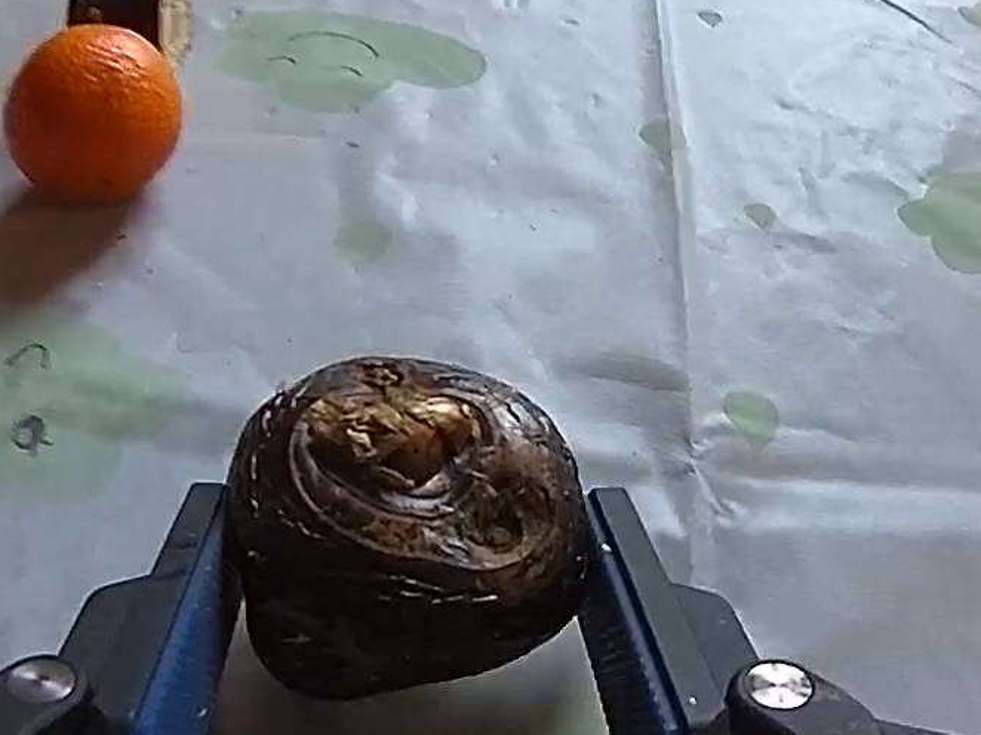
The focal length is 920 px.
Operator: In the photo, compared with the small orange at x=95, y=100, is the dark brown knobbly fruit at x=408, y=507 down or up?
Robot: Down
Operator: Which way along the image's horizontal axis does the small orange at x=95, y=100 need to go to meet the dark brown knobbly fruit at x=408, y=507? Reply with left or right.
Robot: Right
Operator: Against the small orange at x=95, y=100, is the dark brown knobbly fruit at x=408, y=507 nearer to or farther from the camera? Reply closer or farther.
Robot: Closer
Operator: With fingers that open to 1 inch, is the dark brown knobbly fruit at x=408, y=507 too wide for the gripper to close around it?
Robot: Yes
